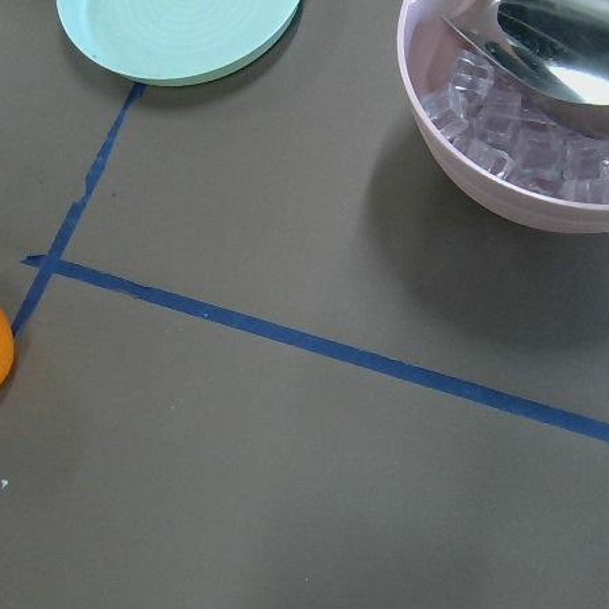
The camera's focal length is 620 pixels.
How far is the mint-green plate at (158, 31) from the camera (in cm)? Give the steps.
True size ≈ 15.7 cm
Opposite edges: (66, 32), (282, 32)
Size in pixels = 282 - 66 = 216 px
Depth = focal length · true size / size in pixels = 620 · 15.7 / 216 = 45.1 cm
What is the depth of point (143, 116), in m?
0.434
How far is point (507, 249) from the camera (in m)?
0.383
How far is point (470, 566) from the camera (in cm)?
33.0
